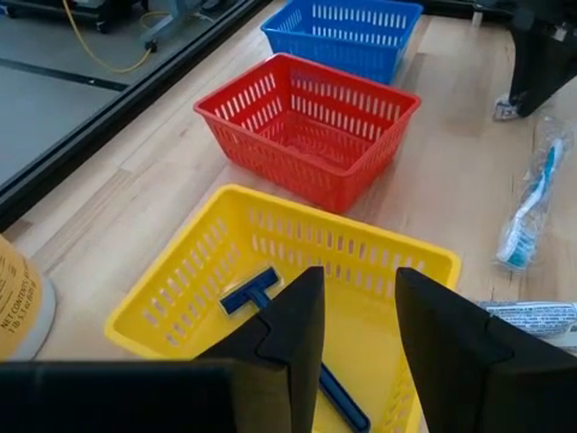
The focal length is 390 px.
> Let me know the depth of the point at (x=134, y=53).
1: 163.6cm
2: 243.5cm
2
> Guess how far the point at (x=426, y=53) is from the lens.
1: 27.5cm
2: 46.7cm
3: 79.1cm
2
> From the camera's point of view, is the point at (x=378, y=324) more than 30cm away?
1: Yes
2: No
2
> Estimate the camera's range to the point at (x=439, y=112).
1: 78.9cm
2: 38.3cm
2
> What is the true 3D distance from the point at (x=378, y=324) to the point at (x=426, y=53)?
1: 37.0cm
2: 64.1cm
1
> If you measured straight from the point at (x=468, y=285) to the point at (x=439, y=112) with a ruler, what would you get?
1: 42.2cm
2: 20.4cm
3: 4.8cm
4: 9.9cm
2
